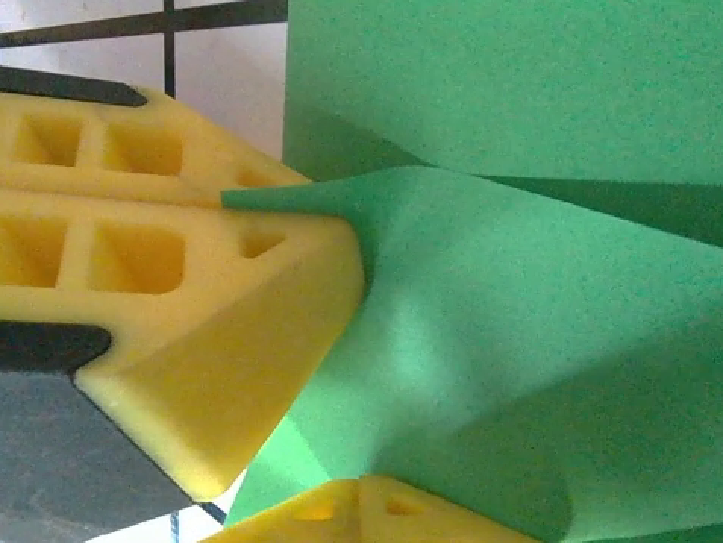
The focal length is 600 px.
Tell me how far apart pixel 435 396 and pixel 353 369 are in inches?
0.60

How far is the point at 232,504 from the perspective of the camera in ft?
0.396

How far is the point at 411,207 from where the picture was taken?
78 millimetres

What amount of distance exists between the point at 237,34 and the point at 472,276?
60mm

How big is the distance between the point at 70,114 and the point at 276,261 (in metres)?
0.037

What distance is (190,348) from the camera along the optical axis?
0.062 metres

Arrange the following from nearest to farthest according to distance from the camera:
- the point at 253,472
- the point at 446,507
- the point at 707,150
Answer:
the point at 707,150, the point at 446,507, the point at 253,472

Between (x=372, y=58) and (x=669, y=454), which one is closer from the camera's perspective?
(x=669, y=454)

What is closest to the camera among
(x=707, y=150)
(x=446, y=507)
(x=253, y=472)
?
(x=707, y=150)

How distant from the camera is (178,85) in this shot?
4.56 inches

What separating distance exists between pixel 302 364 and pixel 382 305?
1.4 cm

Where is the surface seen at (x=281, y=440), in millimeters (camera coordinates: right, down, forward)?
(-14, 30, 106)

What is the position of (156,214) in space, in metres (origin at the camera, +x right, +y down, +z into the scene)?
(-0.025, -0.007, 0.072)

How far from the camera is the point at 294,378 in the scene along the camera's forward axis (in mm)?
80

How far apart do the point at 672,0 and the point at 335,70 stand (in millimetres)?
45

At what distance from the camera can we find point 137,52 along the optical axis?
0.124 m

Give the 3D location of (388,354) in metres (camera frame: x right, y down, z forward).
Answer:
(0.004, 0.012, 0.085)

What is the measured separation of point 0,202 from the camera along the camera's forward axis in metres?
0.067

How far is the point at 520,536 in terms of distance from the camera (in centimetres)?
7.0

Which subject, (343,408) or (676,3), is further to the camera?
(343,408)

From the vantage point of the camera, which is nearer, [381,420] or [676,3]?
[676,3]

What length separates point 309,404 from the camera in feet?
0.325
